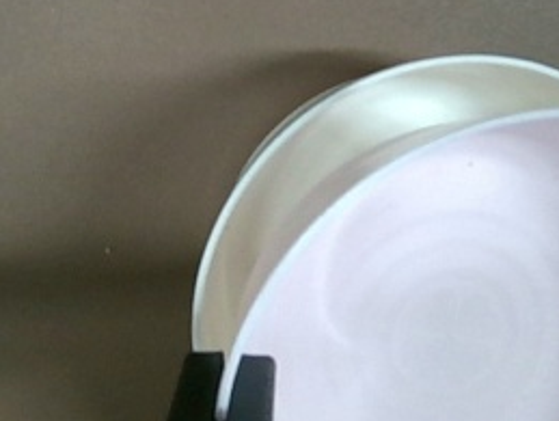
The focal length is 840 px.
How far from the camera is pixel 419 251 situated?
0.620ft

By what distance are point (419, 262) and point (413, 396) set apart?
32mm

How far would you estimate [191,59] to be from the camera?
0.207 m

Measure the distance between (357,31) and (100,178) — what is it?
0.075 m

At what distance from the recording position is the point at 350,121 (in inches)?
7.49

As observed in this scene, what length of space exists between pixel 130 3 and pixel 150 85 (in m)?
0.021

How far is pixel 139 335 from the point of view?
227 millimetres

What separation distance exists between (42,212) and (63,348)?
1.48 inches

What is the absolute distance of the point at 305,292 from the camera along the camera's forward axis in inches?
7.34

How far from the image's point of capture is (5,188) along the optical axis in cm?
21.0

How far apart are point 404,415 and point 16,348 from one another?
0.101 m

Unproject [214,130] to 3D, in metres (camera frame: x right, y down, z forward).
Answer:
(-0.017, -0.021, 0.213)

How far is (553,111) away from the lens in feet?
0.487

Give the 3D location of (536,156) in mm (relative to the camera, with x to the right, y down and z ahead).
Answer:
(55, -12, 180)

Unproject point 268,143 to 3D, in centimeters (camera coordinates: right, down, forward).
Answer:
(-0.2, -1.6, 19.2)

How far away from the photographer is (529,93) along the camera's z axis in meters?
0.210

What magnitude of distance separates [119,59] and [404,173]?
7.6 centimetres

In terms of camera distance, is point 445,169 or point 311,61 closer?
point 445,169

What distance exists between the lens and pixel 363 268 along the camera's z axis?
0.618ft
